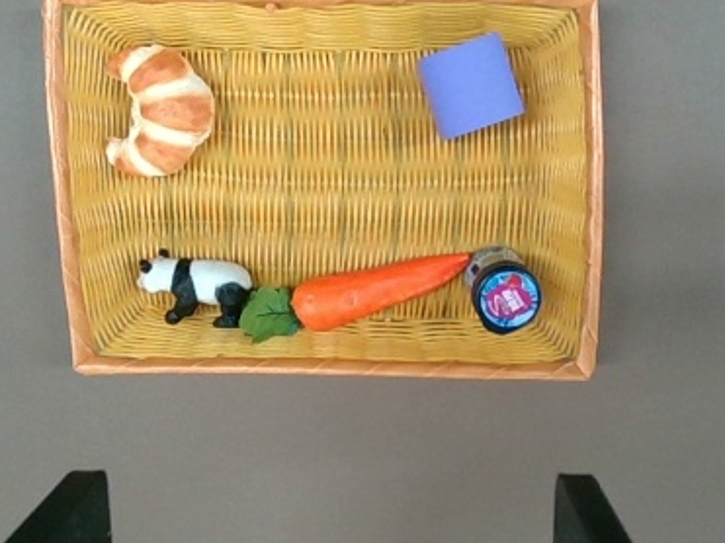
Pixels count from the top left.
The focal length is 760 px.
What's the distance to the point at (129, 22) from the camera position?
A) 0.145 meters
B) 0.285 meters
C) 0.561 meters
C)
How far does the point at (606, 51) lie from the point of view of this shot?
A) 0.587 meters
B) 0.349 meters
A)
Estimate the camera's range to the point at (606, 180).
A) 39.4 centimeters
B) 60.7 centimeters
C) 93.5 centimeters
B)
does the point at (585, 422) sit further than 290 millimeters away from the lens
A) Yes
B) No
A)
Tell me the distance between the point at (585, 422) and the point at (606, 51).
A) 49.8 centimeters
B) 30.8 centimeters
B)
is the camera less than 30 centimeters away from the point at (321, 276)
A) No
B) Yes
A)
